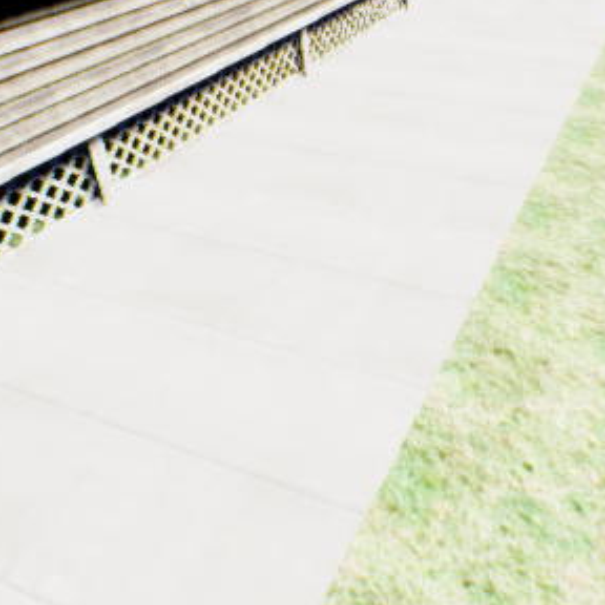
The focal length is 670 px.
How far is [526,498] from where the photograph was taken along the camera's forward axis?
4.91m

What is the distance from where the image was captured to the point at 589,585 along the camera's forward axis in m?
4.38

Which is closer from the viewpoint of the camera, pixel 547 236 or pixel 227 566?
pixel 227 566

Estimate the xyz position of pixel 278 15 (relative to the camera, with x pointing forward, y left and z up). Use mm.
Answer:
(10933, 406, 4841)

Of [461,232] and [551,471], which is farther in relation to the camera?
[461,232]

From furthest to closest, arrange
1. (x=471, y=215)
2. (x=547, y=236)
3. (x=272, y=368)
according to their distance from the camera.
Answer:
(x=471, y=215) > (x=547, y=236) > (x=272, y=368)

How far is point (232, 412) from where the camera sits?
5948 mm

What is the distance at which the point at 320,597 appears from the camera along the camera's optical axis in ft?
15.2

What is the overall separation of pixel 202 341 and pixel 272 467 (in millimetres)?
1669

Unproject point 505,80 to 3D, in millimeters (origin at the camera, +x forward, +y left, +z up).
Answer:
(11268, -3647, 3995)

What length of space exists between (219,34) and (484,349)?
6453 mm

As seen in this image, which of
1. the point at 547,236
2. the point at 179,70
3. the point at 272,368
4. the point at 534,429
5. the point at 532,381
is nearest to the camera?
the point at 534,429

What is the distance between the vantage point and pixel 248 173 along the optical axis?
9.31 metres

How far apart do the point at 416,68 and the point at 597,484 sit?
9.26 metres

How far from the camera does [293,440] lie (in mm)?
5634

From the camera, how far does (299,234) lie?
7.97 m

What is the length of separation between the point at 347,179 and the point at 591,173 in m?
3.30

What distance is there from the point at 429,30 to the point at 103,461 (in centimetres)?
1177

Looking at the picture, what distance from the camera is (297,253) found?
7.66 metres

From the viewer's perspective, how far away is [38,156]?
306 inches

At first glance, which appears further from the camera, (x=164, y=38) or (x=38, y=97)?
(x=164, y=38)

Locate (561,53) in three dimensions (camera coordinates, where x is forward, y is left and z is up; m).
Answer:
(12.21, -5.17, 4.96)

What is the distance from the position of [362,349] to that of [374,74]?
7.41 meters
